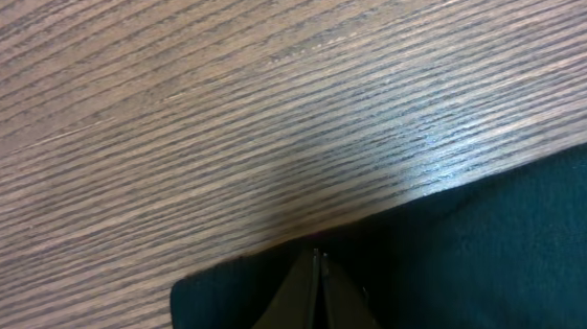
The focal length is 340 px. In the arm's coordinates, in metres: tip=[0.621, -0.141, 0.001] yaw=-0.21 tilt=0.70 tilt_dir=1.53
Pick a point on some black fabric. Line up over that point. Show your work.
Black fabric: pixel (515, 254)
Where the gripper would land: (321, 263)
Error right in the picture ≈ 0.056 m
Error up in the picture ≈ 0.003 m
Picture right, in the arm's axes = (cos(yaw), sin(yaw)) = (cos(-0.21), sin(-0.21)) = (0.978, -0.208)
Picture up, in the arm's axes = (-sin(yaw), cos(yaw)) = (0.208, 0.978)
Move = error right × picture right + error up × picture up = 0.056 × (0.978, -0.208) + 0.003 × (0.208, 0.978) = (0.055, -0.009) m
Target = tip + move = (0.621, -0.141) + (0.055, -0.009) = (0.676, -0.150) m
Distance to move = √(0.055² + (-0.009)²) = 0.056 m
Already lined up (within 0.02 m)? 0.056 ≥ 0.02, so no
